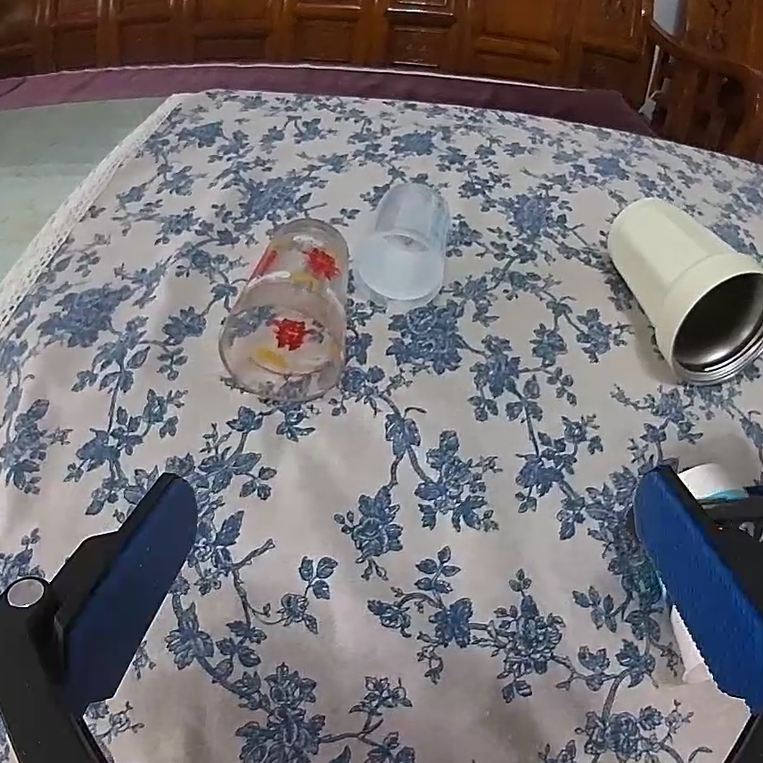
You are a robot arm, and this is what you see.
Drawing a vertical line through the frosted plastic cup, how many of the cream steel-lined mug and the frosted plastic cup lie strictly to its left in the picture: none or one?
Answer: None
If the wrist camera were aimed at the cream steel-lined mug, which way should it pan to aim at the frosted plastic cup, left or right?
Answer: Left
